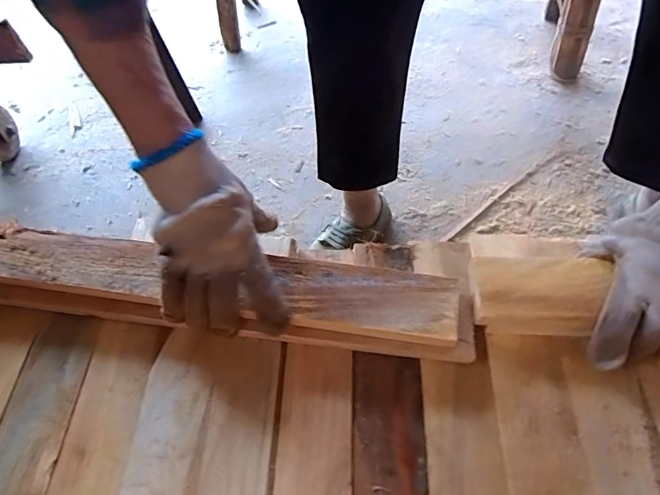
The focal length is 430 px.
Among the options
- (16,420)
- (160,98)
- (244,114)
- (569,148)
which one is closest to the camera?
(160,98)

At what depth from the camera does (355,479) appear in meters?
0.35

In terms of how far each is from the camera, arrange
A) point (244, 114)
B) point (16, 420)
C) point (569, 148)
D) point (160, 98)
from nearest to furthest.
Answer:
1. point (160, 98)
2. point (16, 420)
3. point (569, 148)
4. point (244, 114)

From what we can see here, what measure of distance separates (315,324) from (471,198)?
535mm

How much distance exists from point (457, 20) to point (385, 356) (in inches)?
40.59

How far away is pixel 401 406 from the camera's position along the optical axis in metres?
0.38

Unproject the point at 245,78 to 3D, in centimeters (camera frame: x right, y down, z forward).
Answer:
(-21.3, -42.4, 109.1)

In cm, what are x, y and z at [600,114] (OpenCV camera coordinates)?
(56.4, -27.6, 91.6)

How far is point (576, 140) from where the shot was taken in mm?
880

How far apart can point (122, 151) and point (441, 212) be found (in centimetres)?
69.0

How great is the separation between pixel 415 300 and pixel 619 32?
110.2 cm

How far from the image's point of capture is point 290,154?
91.6 centimetres

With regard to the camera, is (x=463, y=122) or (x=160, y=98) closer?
(x=160, y=98)

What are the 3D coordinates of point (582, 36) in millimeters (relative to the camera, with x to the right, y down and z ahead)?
(530, -443, 925)

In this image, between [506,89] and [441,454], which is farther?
[506,89]

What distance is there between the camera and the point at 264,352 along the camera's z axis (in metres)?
0.41

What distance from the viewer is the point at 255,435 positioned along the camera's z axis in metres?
0.37

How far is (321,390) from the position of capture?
385 mm

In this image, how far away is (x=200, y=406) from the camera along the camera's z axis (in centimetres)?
38.2

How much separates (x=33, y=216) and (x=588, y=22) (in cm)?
120.1

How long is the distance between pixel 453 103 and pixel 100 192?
2.555 ft

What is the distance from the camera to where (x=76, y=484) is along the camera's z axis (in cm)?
35.5

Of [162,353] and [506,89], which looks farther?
[506,89]
